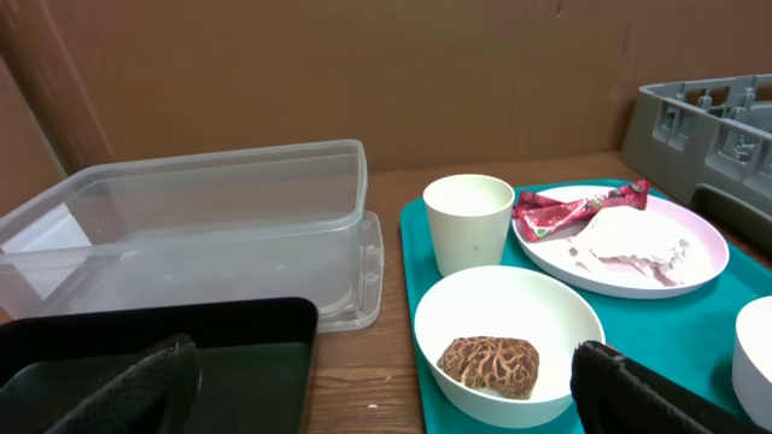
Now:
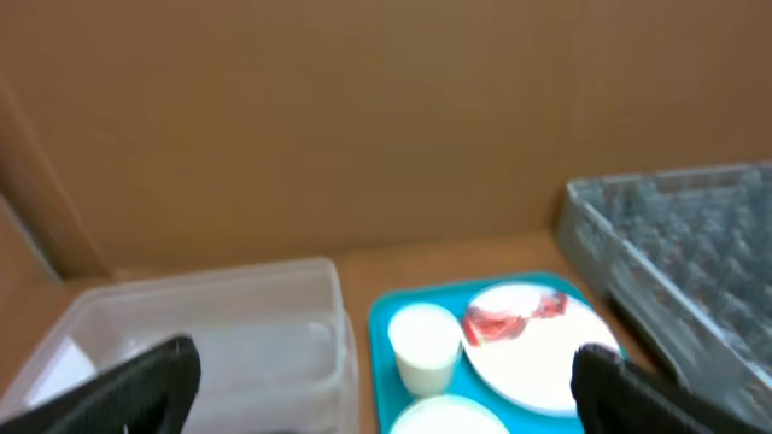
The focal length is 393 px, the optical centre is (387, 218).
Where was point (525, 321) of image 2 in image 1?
[594, 209]
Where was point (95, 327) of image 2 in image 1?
[96, 206]
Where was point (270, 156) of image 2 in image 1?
[296, 47]
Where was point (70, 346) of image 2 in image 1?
[65, 216]
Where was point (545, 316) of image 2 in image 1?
[622, 204]
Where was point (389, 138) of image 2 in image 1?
[427, 24]
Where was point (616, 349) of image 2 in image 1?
[722, 240]
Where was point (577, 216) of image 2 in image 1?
[654, 118]
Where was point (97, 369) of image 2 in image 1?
[94, 252]
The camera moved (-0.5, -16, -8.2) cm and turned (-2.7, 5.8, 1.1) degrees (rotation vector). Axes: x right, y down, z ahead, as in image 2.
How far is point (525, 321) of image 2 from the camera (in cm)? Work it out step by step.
Match in image 1: (594, 209)
Lens distortion: small
Without the rotation = (594, 209) rotated by (2.7, -5.8, -1.1) degrees = (546, 188)
Disparity in y = 188 - 321 = -133 px
Pixels from centre = 188 - 218 = -30 px
Depth = (focal length * move down - pixels from centre * move ahead) / disparity = (393 * (-16) - (-30) * (-8.2)) / (-133) = (-6288 - 246) / (-133) = -6534 / (-133) = 49.1 cm
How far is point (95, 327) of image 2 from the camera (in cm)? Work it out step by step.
Match in image 1: (96, 206)
Lens distortion: small
Without the rotation = (96, 206) rotated by (2.7, -5.8, -1.1) degrees = (28, 192)
Disparity in y = 192 - 327 = -135 px
Pixels from centre = 192 - 218 = -26 px
Depth = (focal length * move down - pixels from centre * move ahead) / disparity = (393 * (-16) - (-26) * (-8.2)) / (-135) = (-6288 - 213.2) / (-135) = -6501.2 / (-135) = 48.2 cm
